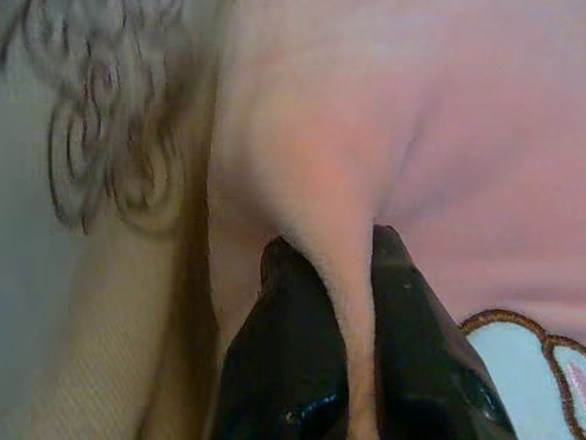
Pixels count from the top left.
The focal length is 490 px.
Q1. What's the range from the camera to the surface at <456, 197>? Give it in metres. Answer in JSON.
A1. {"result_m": 0.110}

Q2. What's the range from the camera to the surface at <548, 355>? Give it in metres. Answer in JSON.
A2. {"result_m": 0.108}

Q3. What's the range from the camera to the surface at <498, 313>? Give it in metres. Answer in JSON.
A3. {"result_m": 0.109}

